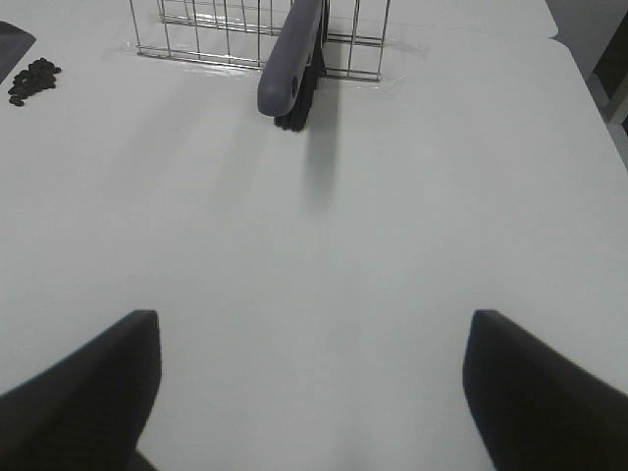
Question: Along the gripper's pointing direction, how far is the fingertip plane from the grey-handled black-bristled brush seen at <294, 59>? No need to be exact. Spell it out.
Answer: Twenty-nine centimetres.

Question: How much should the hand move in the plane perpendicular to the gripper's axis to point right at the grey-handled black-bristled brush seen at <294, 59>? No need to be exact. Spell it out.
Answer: One centimetre left; five centimetres up.

